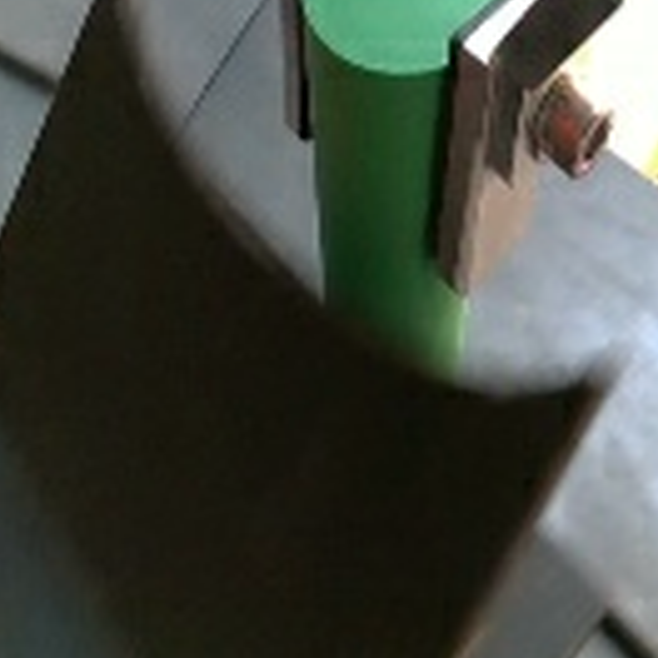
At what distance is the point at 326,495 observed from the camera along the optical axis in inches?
4.72

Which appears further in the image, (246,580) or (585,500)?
(585,500)

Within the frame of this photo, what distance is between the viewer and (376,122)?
4.64 inches

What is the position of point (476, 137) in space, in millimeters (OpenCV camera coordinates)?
(21, -20, 109)

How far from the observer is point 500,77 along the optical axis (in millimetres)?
105

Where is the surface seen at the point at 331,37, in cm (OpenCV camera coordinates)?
(0.0, -3.3, 11.6)

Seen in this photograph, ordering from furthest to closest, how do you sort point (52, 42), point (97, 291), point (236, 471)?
point (52, 42) → point (97, 291) → point (236, 471)

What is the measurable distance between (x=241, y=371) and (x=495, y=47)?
0.06 m

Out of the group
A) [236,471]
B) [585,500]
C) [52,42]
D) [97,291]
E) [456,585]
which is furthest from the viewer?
[52,42]

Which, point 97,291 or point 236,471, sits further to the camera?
point 97,291

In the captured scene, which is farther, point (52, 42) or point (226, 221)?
point (52, 42)

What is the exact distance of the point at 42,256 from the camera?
0.532 ft

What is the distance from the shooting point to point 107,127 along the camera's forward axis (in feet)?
0.51

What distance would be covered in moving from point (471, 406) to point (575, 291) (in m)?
0.31

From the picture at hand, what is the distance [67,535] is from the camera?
0.15m

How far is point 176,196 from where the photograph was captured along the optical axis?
14.3 centimetres

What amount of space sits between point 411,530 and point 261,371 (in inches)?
1.29

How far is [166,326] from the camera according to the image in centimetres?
14.1

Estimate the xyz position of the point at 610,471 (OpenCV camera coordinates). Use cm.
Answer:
(12.4, 4.7, 33.9)

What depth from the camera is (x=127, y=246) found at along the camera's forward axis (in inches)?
5.86

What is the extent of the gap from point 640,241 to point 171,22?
28.7 cm

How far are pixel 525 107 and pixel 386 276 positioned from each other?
0.125 feet
